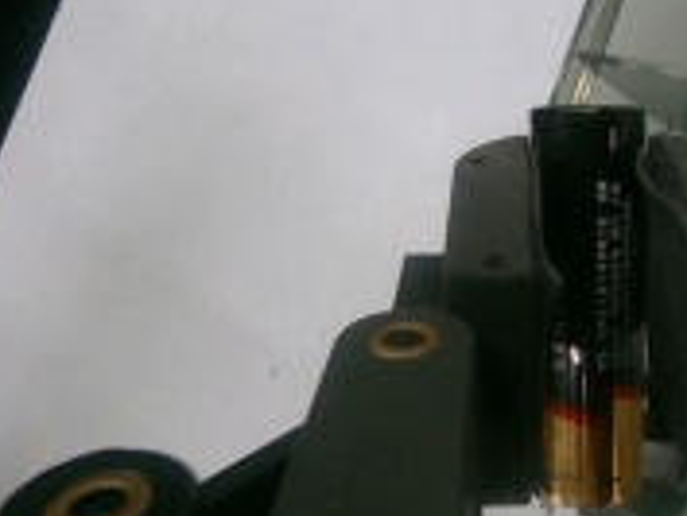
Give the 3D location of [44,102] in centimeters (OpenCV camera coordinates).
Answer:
(-11.9, -6.4, 37.5)

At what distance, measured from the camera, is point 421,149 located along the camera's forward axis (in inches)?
8.64

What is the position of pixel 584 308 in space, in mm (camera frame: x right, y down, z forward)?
(25, 5, 85)

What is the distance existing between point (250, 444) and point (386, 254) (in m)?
0.066

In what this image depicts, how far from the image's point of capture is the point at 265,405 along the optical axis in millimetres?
241

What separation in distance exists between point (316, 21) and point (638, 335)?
200mm

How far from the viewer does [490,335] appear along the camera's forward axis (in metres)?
0.071

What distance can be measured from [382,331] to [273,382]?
174mm

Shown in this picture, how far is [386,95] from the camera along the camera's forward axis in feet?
0.766

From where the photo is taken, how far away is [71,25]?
37.5 centimetres

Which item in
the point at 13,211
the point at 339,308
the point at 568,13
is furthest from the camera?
the point at 13,211

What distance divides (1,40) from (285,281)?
8.93 inches

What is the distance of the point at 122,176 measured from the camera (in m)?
0.321

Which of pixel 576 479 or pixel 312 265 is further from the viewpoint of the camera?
pixel 312 265

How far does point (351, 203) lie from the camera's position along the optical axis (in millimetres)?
234

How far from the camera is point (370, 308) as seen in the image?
0.723ft

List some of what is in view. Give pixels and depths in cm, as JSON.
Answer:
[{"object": "battery", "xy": [588, 347], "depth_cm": 8.5}]

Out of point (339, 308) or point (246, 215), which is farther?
point (246, 215)
